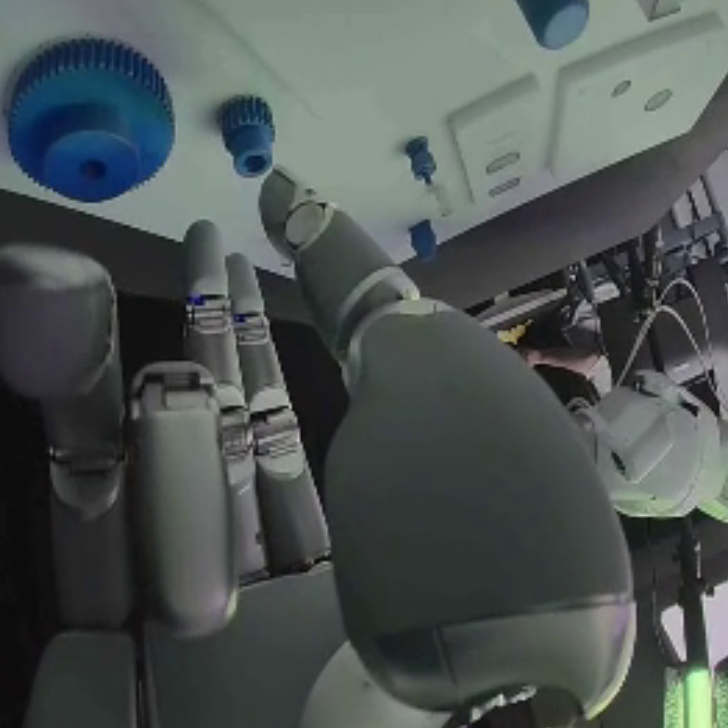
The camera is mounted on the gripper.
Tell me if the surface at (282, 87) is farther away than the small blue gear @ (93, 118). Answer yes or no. yes
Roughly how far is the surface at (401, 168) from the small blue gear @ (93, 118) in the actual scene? About 169 mm, straight-line.
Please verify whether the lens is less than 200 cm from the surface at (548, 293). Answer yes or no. yes
